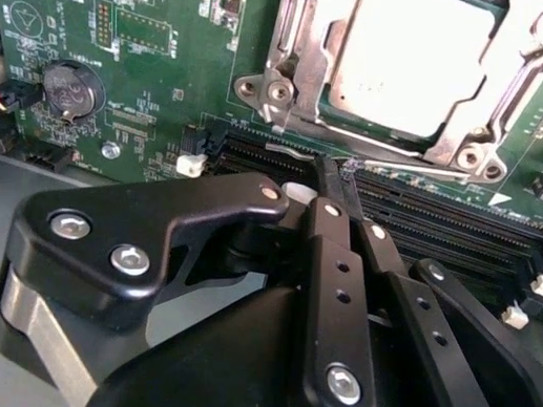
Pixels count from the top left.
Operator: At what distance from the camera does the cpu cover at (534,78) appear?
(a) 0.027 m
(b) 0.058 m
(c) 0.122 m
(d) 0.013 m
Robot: c
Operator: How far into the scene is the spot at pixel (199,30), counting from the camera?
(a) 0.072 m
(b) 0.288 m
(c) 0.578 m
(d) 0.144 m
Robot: d
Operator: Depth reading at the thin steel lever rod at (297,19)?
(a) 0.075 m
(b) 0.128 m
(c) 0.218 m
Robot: b
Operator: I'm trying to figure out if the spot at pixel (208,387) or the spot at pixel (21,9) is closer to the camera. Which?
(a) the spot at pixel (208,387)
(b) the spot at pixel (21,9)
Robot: a
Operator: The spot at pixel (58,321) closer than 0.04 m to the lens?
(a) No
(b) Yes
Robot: a
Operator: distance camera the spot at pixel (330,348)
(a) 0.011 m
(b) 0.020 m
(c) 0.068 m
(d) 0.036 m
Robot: c
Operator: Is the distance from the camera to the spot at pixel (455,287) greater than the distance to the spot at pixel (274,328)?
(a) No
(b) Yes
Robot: b
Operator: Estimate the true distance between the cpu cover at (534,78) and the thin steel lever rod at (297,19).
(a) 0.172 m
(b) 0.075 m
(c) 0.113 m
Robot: b
